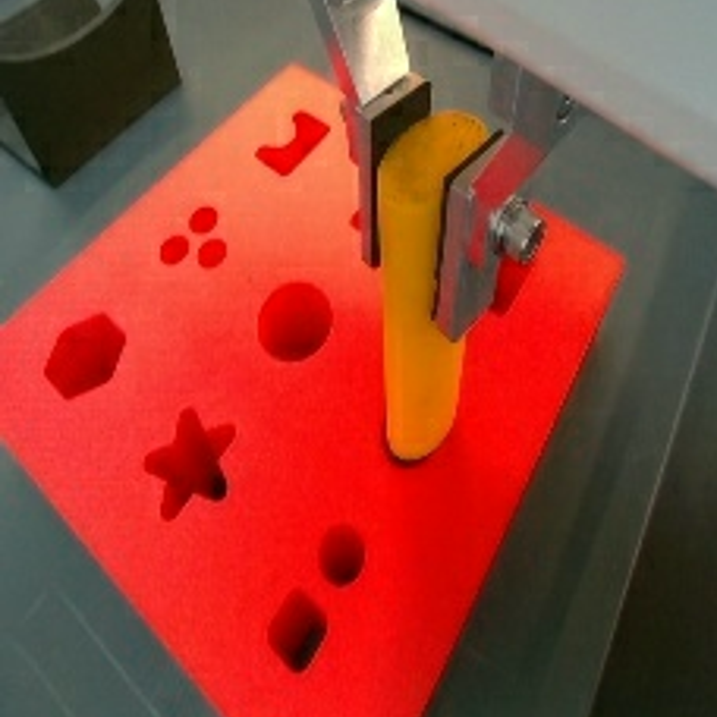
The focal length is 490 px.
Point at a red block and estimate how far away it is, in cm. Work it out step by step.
Pixel: (221, 457)
Endpoints: (52, 284), (499, 540)
Apparent size = √((499 − 52)² + (540 − 284)²) = 515 px
Actual size ≈ 23.0 cm
Distance from the camera = focal length × actual size / apparent size = 490 × 23.0 / 515 = 21.9 cm
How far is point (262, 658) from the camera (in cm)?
17.0
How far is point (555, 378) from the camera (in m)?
0.220
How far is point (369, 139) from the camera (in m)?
0.127
